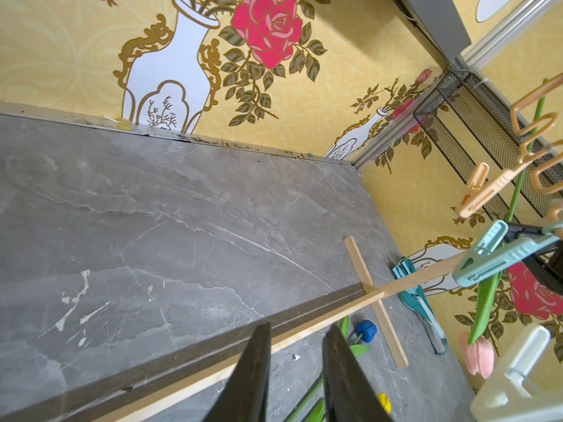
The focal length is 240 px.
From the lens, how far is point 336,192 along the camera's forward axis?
68.7 cm

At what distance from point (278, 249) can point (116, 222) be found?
263mm

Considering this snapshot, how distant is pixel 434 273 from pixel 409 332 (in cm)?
22.2

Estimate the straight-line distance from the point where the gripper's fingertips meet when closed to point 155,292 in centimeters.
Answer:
28.3

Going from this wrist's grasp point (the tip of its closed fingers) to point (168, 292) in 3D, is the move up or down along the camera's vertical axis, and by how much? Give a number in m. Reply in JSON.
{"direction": "down", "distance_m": 0.053}

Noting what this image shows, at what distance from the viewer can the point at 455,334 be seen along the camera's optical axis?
683 millimetres

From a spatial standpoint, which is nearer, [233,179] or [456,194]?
[233,179]

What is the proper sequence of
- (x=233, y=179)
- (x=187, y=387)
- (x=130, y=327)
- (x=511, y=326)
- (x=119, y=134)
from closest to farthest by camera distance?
(x=187, y=387) → (x=130, y=327) → (x=119, y=134) → (x=233, y=179) → (x=511, y=326)

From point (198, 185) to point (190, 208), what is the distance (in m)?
0.05

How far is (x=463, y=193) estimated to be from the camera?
65.4 cm

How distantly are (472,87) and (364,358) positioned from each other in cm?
68.9

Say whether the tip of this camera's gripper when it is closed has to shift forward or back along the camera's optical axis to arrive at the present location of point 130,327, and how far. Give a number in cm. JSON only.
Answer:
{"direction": "forward", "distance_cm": 19.0}

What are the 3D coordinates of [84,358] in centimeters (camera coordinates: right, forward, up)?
(-20.1, 25.6, -14.1)

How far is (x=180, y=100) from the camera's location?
1.416 ft

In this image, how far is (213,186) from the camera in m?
0.45

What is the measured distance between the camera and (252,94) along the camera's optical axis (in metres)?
0.48

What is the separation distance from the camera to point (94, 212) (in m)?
0.32

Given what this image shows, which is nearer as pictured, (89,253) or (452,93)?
(89,253)

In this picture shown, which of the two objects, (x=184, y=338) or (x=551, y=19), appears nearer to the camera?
(x=184, y=338)

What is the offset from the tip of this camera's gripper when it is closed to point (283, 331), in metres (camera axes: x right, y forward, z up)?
(-0.001, 0.292, -0.135)

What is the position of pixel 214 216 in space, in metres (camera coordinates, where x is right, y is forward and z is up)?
(-0.116, 0.421, -0.009)

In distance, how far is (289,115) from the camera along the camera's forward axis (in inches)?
22.32

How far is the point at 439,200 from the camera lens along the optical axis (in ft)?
2.30

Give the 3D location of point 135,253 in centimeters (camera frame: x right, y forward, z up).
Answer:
(-19.3, 32.7, -5.3)

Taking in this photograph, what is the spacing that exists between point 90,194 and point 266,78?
0.34 m

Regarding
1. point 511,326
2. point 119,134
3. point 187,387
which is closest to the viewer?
point 187,387

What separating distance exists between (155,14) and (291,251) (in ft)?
1.34
